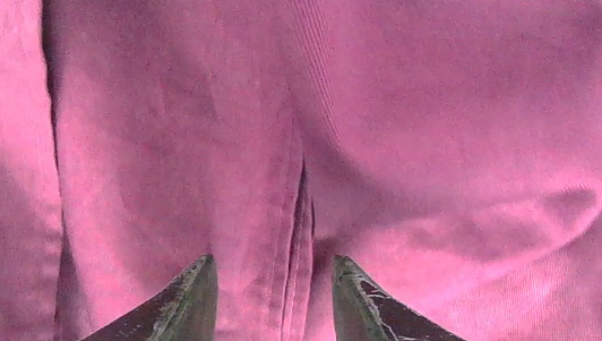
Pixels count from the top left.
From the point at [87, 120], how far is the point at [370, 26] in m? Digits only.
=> 0.080
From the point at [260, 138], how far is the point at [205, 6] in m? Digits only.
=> 0.041
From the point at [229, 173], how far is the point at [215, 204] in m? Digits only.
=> 0.010
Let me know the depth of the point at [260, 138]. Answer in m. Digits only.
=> 0.149
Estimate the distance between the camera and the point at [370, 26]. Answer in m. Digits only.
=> 0.131
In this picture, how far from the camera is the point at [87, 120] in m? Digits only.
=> 0.130
